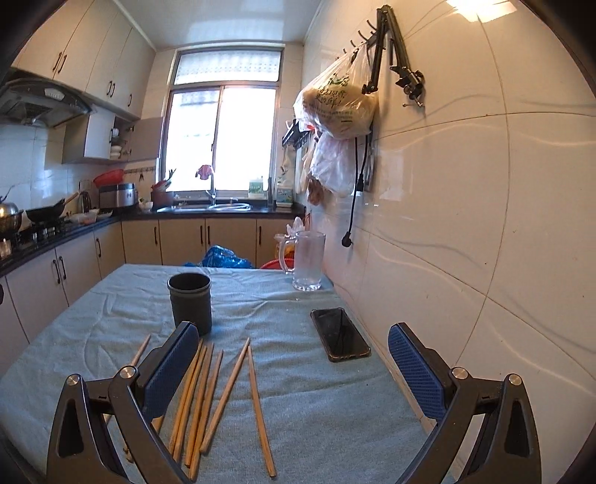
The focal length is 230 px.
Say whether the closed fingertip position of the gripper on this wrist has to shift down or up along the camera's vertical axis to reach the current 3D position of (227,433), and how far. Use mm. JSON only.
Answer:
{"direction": "down", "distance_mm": 179}

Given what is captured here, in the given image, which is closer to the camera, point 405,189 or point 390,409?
point 390,409

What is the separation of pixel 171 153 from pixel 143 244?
102.4 centimetres

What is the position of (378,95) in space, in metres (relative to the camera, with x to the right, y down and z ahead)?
(0.269, -0.517, 0.558)

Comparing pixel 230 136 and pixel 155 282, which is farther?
pixel 230 136

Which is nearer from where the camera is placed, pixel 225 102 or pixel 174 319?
pixel 174 319

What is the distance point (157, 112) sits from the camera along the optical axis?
1627mm

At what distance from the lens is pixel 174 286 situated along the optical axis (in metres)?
0.384

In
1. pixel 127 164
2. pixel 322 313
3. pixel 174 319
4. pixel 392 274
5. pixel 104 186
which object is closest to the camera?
pixel 174 319

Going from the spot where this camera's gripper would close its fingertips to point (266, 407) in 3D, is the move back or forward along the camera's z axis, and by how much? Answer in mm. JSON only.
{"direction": "forward", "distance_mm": 131}

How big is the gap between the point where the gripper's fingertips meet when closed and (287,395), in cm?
22.5

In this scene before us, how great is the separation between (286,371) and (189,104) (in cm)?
250.5

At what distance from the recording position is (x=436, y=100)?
336mm

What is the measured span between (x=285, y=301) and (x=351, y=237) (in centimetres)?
41.2

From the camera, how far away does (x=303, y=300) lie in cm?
57.1

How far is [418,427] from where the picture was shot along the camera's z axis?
0.694ft

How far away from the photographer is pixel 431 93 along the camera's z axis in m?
0.344

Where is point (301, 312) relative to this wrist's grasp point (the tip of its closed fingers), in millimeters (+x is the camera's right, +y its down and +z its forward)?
(17, 91, 387)

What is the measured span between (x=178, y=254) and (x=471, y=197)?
1.730 metres

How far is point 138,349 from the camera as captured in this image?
1.038ft

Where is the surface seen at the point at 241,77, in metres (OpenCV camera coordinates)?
(-0.544, -1.850, 1.778)

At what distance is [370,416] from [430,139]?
21.04 inches

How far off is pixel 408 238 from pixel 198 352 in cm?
51.3

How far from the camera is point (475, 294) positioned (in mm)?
297

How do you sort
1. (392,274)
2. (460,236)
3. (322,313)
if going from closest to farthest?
(460,236), (322,313), (392,274)

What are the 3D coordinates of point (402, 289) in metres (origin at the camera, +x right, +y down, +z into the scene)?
(0.271, 0.082, 0.525)

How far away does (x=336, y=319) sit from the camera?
47.6 cm
